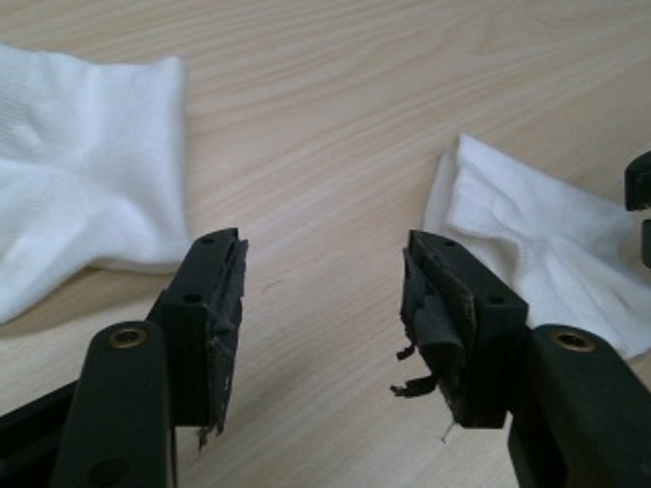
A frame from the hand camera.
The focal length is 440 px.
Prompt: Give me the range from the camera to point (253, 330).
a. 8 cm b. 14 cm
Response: b. 14 cm

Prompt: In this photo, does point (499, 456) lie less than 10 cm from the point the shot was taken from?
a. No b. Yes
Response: a. No

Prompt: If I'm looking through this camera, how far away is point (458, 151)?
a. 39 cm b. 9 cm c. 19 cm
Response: c. 19 cm

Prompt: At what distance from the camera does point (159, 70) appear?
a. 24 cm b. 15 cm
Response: b. 15 cm

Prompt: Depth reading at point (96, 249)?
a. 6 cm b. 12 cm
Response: b. 12 cm

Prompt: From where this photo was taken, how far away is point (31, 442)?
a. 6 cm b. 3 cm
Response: a. 6 cm

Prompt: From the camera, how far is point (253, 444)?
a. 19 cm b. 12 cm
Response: b. 12 cm

